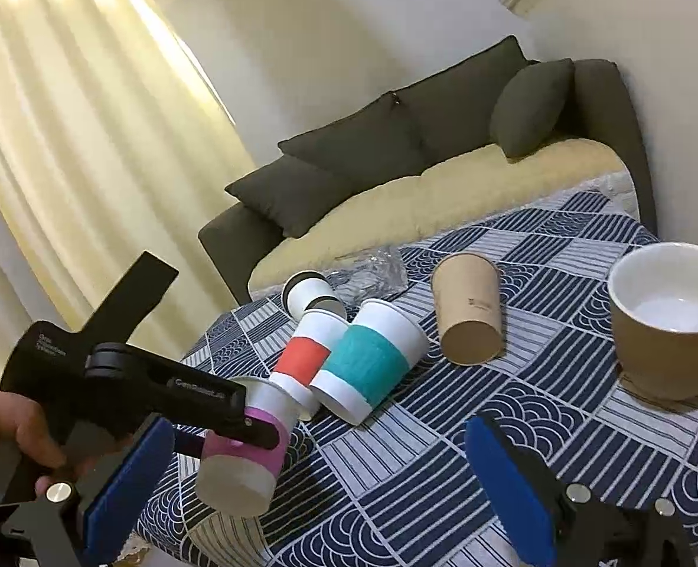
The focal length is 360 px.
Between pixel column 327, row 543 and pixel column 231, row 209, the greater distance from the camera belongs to pixel column 231, row 209.
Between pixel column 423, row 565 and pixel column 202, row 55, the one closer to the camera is pixel column 423, row 565.
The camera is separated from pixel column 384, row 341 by 28.5 centimetres.
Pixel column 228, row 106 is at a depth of 159.6 centimetres.
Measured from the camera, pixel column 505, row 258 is 41.9 centimetres away.
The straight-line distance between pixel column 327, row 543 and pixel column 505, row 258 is 36.5 centimetres.
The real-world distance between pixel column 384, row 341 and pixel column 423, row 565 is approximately 17.1 centimetres.
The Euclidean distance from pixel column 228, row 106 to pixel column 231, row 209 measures 78.9 centimetres.
